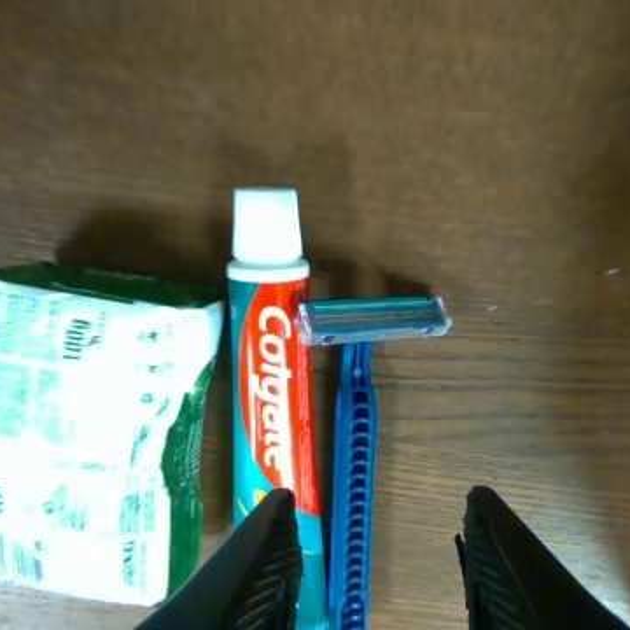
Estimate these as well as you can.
After rotating the frame by 180°, which direction from the green-white packet at (102, 338), right or left, would you look to find the toothpaste tube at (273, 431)?
=> left
To carry the green-white packet at (102, 338) over to the toothpaste tube, should the arm head toward the left side of the frame?
=> no
